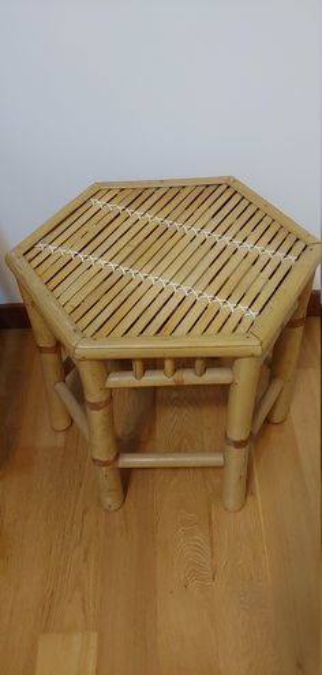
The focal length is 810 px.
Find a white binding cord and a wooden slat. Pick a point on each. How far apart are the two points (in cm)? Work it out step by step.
White binding cord: at (143, 277), depth ≈ 126.5 cm
Wooden slat: at (134, 285), depth ≈ 125.2 cm
Offset across the image ≈ 2.0 cm
Depth offset = 126.5 − 125.2 = 1.3 cm
Distance = √(offset across the image² + depth offset²) = √(2.0² + 1.3²) = 2.4 cm
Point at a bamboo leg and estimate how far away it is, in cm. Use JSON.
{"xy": [239, 431], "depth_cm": 129.1}
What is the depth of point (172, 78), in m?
1.431
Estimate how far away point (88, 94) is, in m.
1.450
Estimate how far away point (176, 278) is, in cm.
126.1
